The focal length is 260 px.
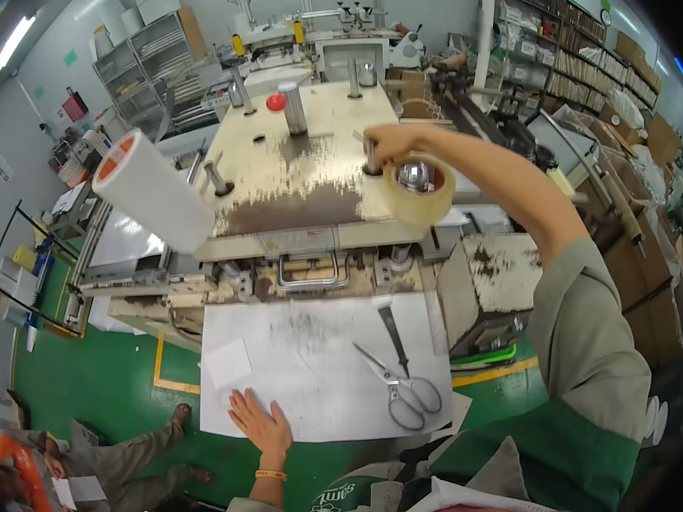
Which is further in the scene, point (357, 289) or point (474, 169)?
point (357, 289)

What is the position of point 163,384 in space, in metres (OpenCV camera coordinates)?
(-1.194, 0.885, 1.331)

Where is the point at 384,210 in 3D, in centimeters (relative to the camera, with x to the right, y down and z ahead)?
(6.6, -6.9, 39.2)

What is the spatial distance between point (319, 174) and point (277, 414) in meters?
0.453

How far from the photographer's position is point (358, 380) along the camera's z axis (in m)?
0.461

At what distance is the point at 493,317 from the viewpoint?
35.1 centimetres

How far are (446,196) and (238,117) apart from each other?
0.561 m

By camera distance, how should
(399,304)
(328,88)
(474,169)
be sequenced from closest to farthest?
(474,169), (399,304), (328,88)

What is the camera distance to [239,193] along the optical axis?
43.7 cm

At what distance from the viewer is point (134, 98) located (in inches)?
86.82

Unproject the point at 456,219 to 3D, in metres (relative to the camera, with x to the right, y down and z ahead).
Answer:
(0.262, -0.082, 0.556)

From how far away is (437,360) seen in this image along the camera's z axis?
1.535ft

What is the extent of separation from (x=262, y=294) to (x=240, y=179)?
258 mm

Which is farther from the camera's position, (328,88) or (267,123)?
(328,88)

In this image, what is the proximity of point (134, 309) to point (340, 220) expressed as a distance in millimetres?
793

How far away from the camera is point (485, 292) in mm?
363

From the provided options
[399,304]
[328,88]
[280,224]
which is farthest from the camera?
[328,88]

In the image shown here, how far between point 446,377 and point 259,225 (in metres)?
0.443

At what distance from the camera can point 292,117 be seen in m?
0.468

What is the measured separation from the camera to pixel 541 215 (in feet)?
0.620

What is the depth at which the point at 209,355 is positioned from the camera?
0.497 metres

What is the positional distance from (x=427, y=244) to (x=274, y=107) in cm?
40.0
